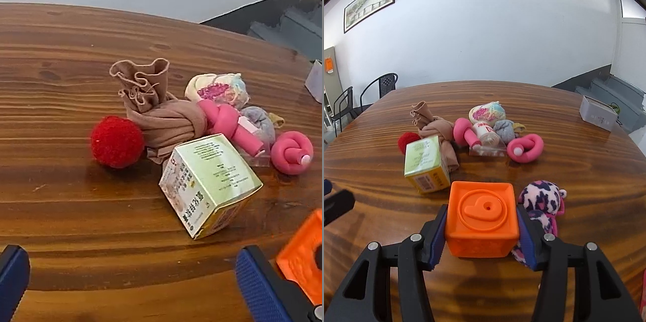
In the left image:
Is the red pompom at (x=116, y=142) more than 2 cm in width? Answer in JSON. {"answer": true}
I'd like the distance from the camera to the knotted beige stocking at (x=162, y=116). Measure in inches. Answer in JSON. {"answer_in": 9.7}
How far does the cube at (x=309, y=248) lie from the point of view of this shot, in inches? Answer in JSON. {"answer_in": 6.9}
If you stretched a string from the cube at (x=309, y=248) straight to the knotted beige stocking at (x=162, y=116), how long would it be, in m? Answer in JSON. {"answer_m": 0.146}
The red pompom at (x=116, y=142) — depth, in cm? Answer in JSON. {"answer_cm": 23.0}
